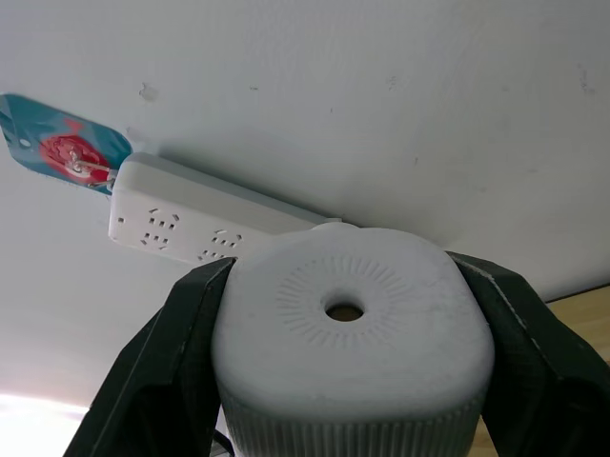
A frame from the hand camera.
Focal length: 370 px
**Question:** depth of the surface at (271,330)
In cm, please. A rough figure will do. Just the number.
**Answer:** 7

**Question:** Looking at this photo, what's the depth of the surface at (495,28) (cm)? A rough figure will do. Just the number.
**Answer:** 16

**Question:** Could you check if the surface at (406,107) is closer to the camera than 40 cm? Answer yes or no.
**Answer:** yes

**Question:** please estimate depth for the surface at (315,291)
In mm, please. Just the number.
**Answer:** 81

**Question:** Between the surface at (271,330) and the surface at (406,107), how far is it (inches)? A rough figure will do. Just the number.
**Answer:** 6

